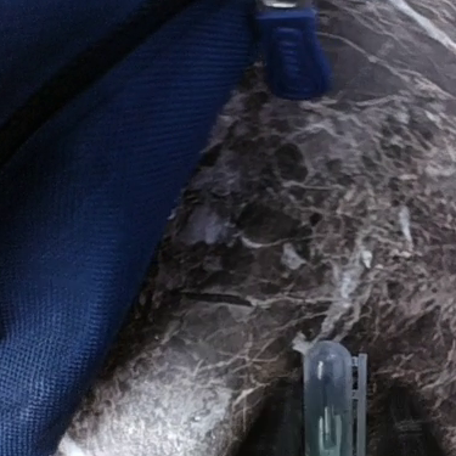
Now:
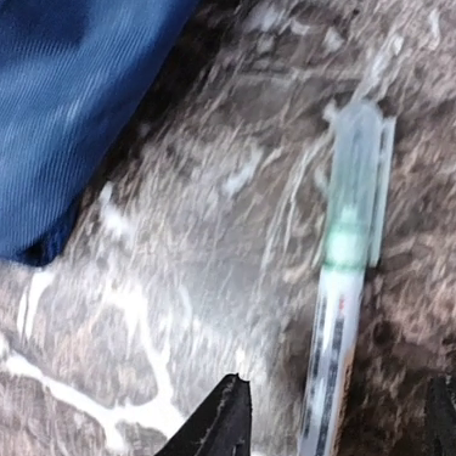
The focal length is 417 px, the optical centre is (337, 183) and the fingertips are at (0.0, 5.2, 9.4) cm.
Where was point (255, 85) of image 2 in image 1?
[210, 314]
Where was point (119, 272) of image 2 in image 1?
out of view
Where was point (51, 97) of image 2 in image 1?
out of view
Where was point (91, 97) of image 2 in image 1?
[42, 406]
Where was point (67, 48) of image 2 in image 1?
out of view
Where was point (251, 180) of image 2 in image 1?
[223, 421]
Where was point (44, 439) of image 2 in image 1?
out of view
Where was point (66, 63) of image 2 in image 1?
out of view
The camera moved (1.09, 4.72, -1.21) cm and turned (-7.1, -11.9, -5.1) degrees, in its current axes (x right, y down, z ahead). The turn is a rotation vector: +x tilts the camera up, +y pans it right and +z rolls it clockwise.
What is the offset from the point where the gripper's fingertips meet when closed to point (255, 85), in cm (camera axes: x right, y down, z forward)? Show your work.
Same point in image 1: (210, 314)
Lens distortion: noticeable, but triangulation still works here
With the camera's turn undone = (210, 314) rotated by (7.1, 11.9, 5.1) degrees = (294, 248)
Shift in y = 248 − 85 = 163 px
Pixels from centre = 248 − 183 = 65 px
Depth = (focal length × move down − pixels from centre × move ahead) ÷ shift = (417 × 4.72 − 65 × (-1.21)) ÷ 163 = (1968.24 − (-78.65)) ÷ 163 = 2046.89 ÷ 163 = 12.6 cm
Right of the camera = (x − centre x) × depth ÷ focal length = (255 − 337) × 12.6 ÷ 417 = -2.5 cm
Down from the camera = (y − centre y) × depth ÷ focal length = (85 − 183) × 12.6 ÷ 417 = -3.0 cm
Offset = (right, down, depth) − fingertips = (-2.5, -3.0, 12.6) − (0.0, 5.2, 9.4) = (-2.5, -8.2, 3.2) cm
Between the fingers? no
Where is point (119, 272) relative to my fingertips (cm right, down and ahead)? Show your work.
Same point in image 1: out of view, so can't triangulate
Estimated depth ≈ 11.8 cm
Right of the camera ≈ -6.9 cm
Down from the camera ≈ 2.8 cm
Offset = (right, down, depth) − fingertips = (-6.9, 2.8, 11.8) − (0.0, 5.2, 9.4) = (-6.9, -2.4, 2.4) cm
Between the fingers? no
